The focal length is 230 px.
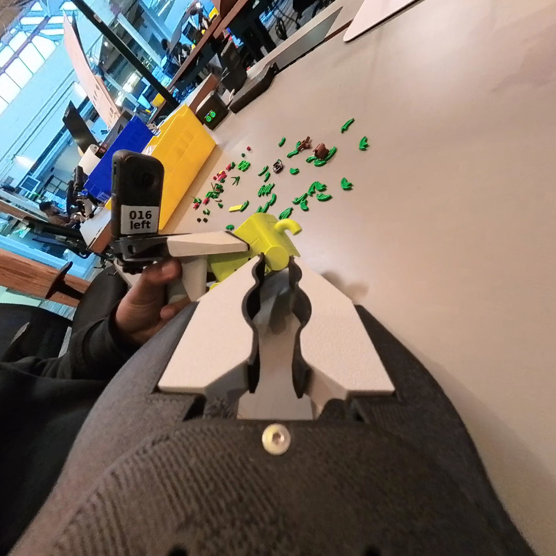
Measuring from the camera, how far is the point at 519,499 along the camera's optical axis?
8.9cm

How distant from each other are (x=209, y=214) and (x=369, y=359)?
0.402 metres

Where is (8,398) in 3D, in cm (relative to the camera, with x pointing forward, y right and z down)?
(20.1, -23.3, 10.4)

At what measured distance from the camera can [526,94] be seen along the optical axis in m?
0.157

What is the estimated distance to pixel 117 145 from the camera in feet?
2.602

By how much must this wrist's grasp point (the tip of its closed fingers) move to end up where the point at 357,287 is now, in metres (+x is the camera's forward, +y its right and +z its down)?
(0.019, 0.058, 0.021)

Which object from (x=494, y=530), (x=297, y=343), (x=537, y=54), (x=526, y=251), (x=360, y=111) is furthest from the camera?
(x=360, y=111)

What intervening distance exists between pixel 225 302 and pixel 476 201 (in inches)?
6.52

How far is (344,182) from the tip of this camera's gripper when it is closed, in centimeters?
12.7

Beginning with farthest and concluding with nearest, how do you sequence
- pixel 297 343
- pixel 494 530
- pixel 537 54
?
pixel 537 54
pixel 297 343
pixel 494 530

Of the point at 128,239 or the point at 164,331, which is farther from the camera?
the point at 128,239

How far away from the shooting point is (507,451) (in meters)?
0.096

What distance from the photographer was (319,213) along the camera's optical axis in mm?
235

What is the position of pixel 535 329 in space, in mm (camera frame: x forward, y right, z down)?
(106, 117, 24)

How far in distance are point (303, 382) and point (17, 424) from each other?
0.871 ft

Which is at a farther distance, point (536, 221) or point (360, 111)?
point (360, 111)

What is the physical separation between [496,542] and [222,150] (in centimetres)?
63.5

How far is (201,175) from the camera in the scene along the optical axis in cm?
55.6

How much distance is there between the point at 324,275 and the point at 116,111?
1.459m

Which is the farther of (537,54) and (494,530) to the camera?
(537,54)

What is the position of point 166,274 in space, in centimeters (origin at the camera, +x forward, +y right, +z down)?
(19.6, -9.4, -0.3)

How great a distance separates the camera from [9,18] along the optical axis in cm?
385.6

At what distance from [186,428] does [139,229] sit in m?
0.257

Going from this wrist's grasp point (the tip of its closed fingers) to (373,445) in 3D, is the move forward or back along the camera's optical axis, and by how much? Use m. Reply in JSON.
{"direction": "back", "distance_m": 0.104}

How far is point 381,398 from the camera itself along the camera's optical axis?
0.203 ft

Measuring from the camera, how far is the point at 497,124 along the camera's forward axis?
6.34 inches

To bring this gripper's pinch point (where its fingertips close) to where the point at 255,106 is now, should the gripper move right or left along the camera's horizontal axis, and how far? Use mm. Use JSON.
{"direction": "left", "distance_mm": 51}
